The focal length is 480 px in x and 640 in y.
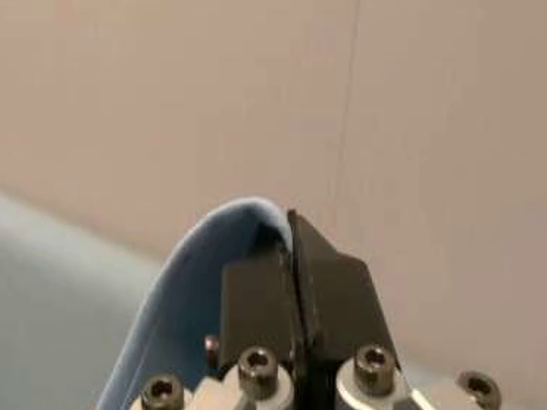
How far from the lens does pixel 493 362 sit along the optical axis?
0.506 m

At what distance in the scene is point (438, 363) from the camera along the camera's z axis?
1.754 ft

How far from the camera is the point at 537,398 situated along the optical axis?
48.6 centimetres

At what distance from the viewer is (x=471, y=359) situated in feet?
1.696
